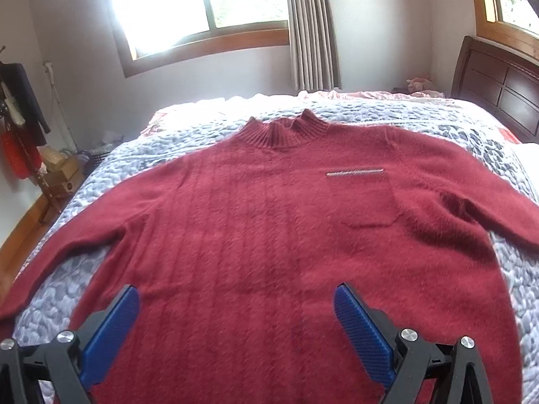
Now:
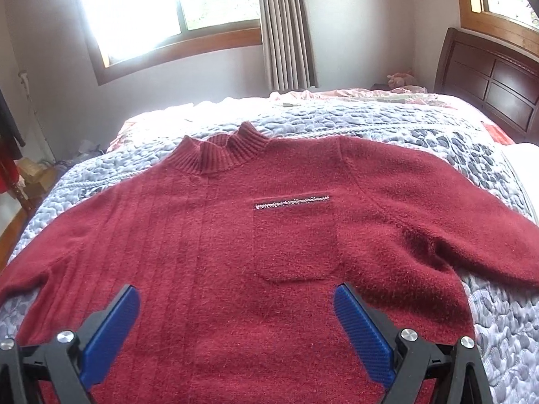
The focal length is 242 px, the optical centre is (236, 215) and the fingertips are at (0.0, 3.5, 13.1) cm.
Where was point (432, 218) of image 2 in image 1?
[459, 188]
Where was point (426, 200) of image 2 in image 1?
[454, 175]
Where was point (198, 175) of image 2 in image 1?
[270, 149]
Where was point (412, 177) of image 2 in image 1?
[443, 159]
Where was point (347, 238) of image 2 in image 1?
[402, 197]
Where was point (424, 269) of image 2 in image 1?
[459, 220]
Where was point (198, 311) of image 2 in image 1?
[297, 249]
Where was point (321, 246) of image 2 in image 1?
[384, 203]
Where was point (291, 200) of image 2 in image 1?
[354, 170]
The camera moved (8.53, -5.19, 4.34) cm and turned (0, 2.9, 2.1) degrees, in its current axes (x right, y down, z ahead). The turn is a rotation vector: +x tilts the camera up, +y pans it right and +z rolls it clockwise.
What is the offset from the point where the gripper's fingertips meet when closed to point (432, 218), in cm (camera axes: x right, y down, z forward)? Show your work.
In image 1: (459, 188)
Lens distortion: too large to triangulate
Depth ≈ 19.3 cm
Right of the camera ≈ 20.7 cm
Down from the camera ≈ 0.3 cm
From the fingertips = (right, down, depth) - fingertips = (20.7, 0.3, 19.3) - (0.0, 3.5, 13.1) = (20.7, -3.2, 6.2) cm
If I closed now, would that point be between the fingertips? no
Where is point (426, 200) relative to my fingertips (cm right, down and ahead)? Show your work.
In image 1: (454, 175)
Lens distortion: too large to triangulate
Depth ≈ 21.1 cm
Right of the camera ≈ 21.6 cm
Down from the camera ≈ -1.8 cm
From the fingertips = (right, down, depth) - fingertips = (21.6, -1.8, 21.1) - (0.0, 3.5, 13.1) = (21.6, -5.3, 8.0) cm
If I closed now, would that point be between the fingertips? no
